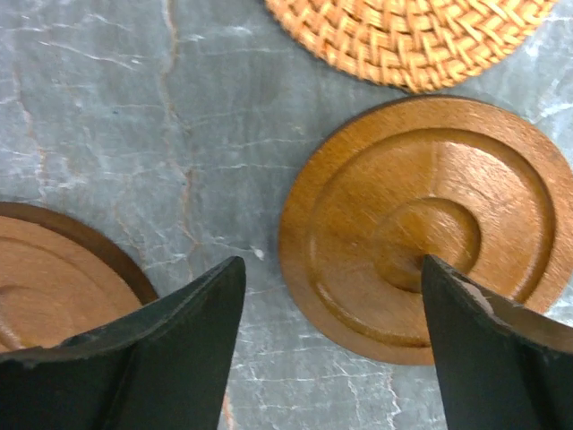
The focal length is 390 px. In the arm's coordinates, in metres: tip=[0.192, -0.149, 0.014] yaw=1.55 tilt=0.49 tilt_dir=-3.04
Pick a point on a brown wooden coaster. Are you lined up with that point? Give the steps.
Brown wooden coaster: pixel (440, 179)
Where the gripper would land: (331, 264)
Gap right in the picture ≈ 0.037 m
Gap up in the picture ≈ 0.035 m
Picture right, in the arm's axes = (cos(yaw), sin(yaw)) = (cos(1.55), sin(1.55)) = (0.021, 1.000)
Picture up, in the arm's axes = (-sin(yaw), cos(yaw)) = (-1.000, 0.021)
Move = gap right * picture right + gap up * picture up = 0.037 * (0.021, 1.000) + 0.035 * (-1.000, 0.021) = (-0.034, 0.038) m
New position = tip + move = (0.192, -0.149) + (-0.034, 0.038) = (0.158, -0.111) m
Length of the move = sqrt((-0.034)^2 + 0.038^2) = 0.051 m
Lined up (within 0.02 m)? 0.051 >= 0.02, so no
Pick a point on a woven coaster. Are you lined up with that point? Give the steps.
Woven coaster: pixel (413, 45)
Where the gripper would land: (331, 264)
Gap right in the picture ≈ 0.025 m
Gap up in the picture ≈ 0.077 m
Picture right, in the arm's axes = (cos(yaw), sin(yaw)) = (cos(1.55), sin(1.55)) = (0.021, 1.000)
Picture up, in the arm's axes = (-sin(yaw), cos(yaw)) = (-1.000, 0.021)
Move = gap right * picture right + gap up * picture up = 0.025 * (0.021, 1.000) + 0.077 * (-1.000, 0.021) = (-0.076, 0.027) m
New position = tip + move = (0.192, -0.149) + (-0.076, 0.027) = (0.116, -0.122) m
Length of the move = sqrt((-0.076)^2 + 0.027^2) = 0.081 m
Lined up (within 0.02 m)? 0.081 >= 0.02, so no
